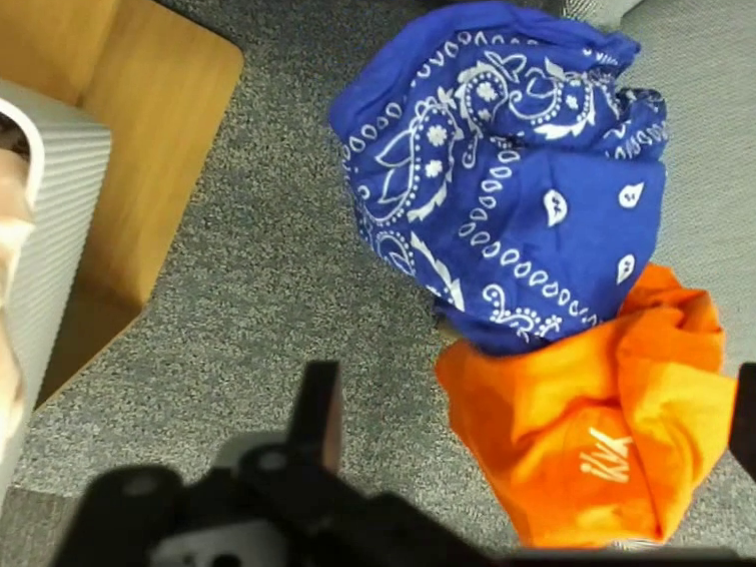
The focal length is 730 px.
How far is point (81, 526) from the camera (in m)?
0.099
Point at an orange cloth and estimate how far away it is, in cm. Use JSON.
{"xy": [592, 418], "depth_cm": 40.6}
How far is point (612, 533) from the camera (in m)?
0.397
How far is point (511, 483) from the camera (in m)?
0.426
